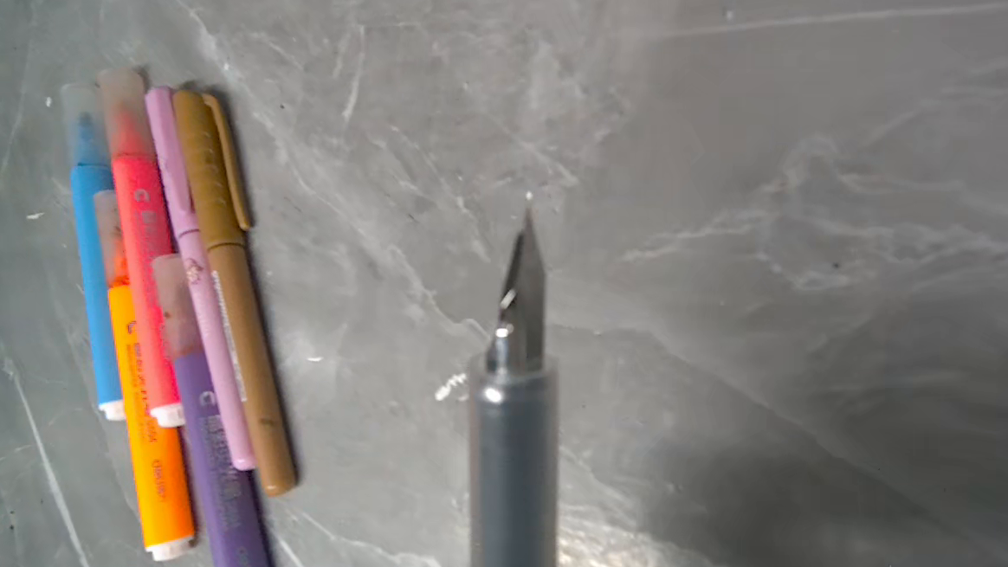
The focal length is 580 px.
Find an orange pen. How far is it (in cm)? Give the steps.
Location: (154, 444)
Edge pixels: (114, 194), (173, 557)
Size in pixels = √((173 − 114)² + (557 − 194)²) = 368 px
Real size ≈ 13.3 cm
Depth = focal length × real size ÷ size in pixels = 580 × 13.3 ÷ 368 = 21.0 cm
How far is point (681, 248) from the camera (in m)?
0.130
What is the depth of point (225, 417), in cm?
19.4
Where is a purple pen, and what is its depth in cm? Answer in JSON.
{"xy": [223, 494], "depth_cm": 19.3}
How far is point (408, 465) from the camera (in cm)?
16.8
